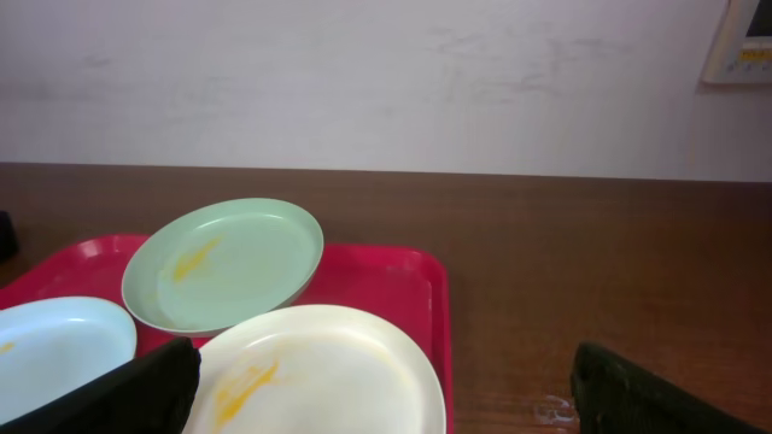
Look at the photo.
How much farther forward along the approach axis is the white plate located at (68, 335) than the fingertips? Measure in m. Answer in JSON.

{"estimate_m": 0.184}

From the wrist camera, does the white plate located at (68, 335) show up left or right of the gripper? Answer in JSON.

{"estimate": "left"}

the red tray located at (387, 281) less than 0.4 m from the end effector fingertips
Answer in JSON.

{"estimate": true}

